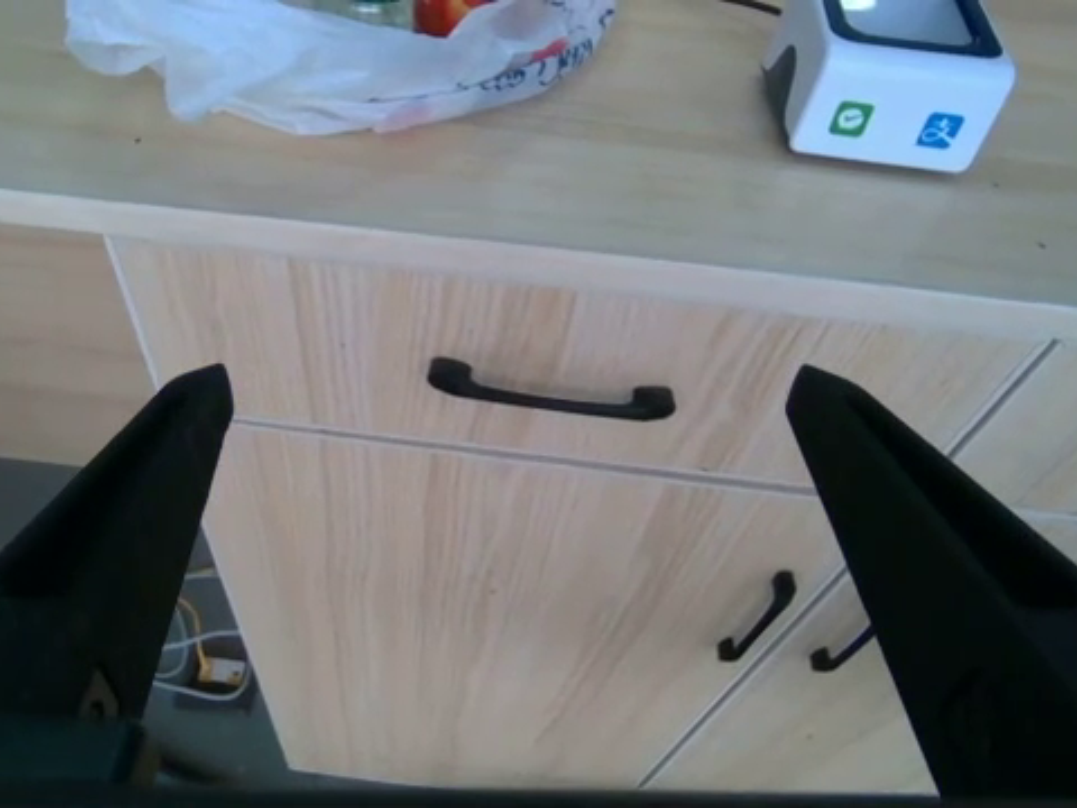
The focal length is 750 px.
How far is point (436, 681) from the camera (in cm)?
68.5
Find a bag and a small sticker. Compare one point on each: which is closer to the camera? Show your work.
Bag: at (310, 70), depth ~ 32.8 cm
Small sticker: at (853, 113), depth ~ 36.8 cm
Depths: 32.8 < 36.8
Closer: bag
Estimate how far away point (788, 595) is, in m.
0.495
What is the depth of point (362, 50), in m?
0.327
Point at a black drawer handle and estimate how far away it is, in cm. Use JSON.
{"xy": [824, 663], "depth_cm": 55.1}
